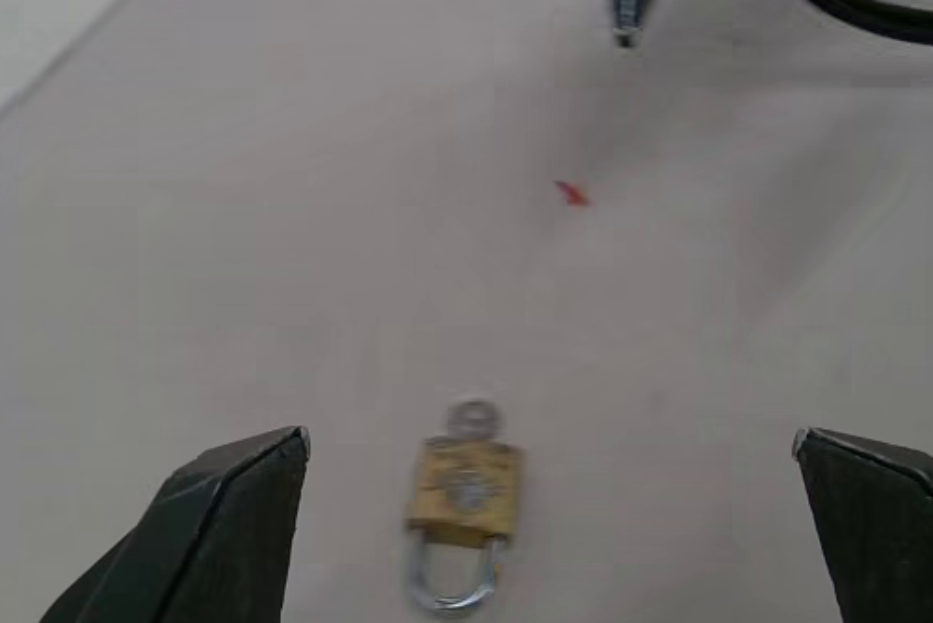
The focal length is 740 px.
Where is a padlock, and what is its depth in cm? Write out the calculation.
Position in the image: (467, 478)
Endpoints: (451, 613), (470, 439)
Size in the image = sqrt((470 - 451)^2 + (613 - 439)^2) = 175 px
True size ≈ 3.7 cm
Depth = focal length * true size / size in the image = 740 * 3.7 / 175 = 15.6 cm
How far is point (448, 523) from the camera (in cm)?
14.7
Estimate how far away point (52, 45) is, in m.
0.283
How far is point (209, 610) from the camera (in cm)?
6.8
